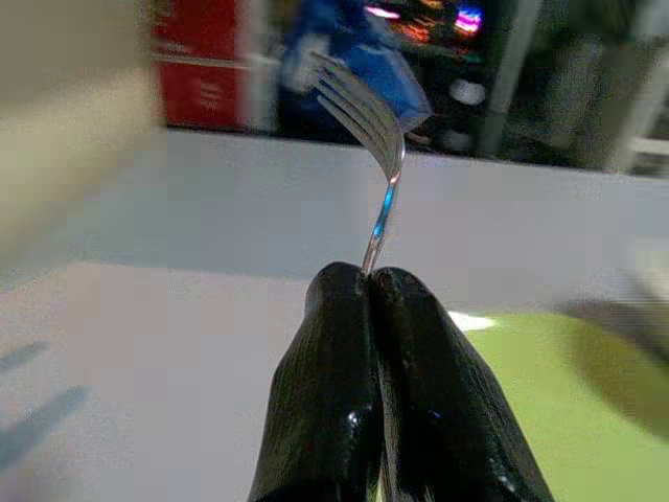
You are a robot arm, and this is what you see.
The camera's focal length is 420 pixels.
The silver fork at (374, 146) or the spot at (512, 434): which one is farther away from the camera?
The silver fork at (374, 146)

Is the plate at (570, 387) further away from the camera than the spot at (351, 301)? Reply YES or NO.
YES

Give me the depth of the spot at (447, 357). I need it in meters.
0.066 meters

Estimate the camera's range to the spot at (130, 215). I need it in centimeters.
41.0 centimeters

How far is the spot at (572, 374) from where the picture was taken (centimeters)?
27.4 centimeters

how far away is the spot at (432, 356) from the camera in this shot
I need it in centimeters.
6.6 centimeters

